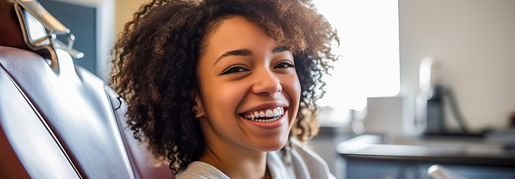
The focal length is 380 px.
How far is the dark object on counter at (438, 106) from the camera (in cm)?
238.7
